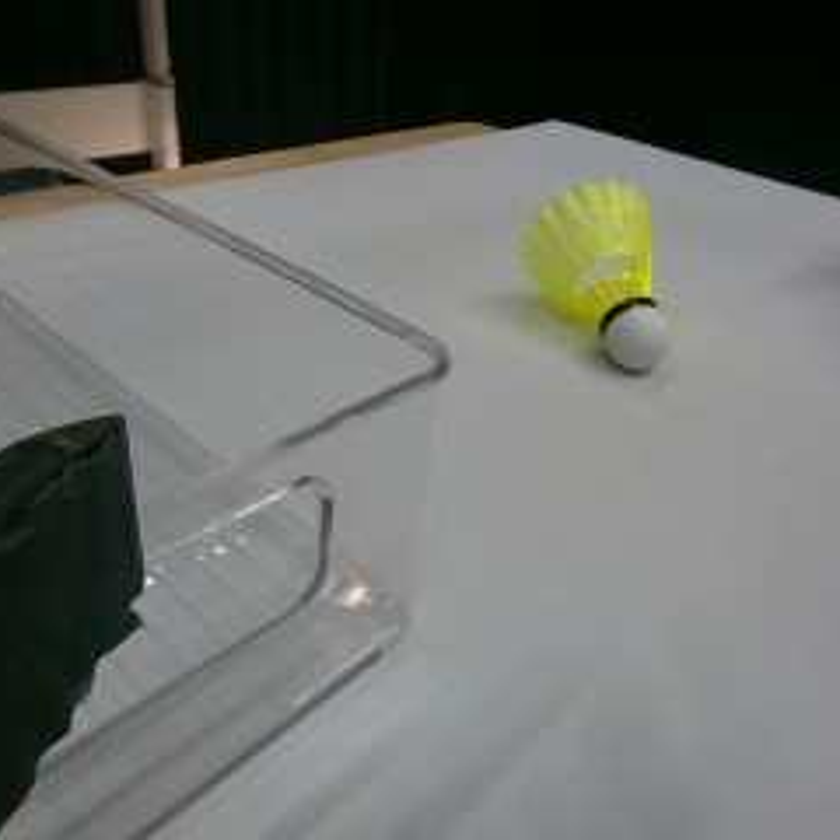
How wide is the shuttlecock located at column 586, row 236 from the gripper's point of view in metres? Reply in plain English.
Roughly 0.048 m.
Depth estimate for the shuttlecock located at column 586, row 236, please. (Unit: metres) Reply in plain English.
0.330 m from the camera.
